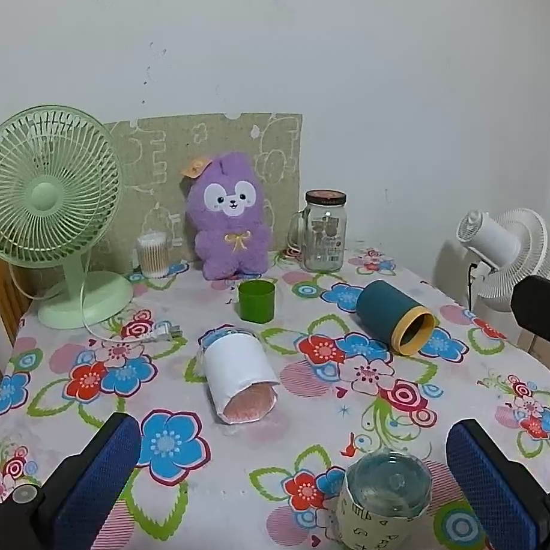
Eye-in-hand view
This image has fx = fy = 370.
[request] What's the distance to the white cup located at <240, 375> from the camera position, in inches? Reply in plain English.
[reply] In this image, the depth of the white cup located at <240, 375> is roughly 13.1in.
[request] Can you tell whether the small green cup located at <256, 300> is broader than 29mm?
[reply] Yep
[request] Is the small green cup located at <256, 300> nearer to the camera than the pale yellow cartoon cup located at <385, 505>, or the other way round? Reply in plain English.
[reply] Of the pale yellow cartoon cup located at <385, 505> and the small green cup located at <256, 300>, the lower depth value goes to the pale yellow cartoon cup.
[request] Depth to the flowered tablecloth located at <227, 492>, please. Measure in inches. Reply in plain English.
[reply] The flowered tablecloth located at <227, 492> sits 11.3in from the camera.
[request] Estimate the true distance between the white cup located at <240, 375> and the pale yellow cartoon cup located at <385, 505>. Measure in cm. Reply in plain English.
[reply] A straight line from the white cup located at <240, 375> to the pale yellow cartoon cup located at <385, 505> would be 17.7cm long.
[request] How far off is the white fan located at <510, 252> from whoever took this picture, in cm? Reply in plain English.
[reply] The distance from the camera to the white fan located at <510, 252> is 80.1cm.
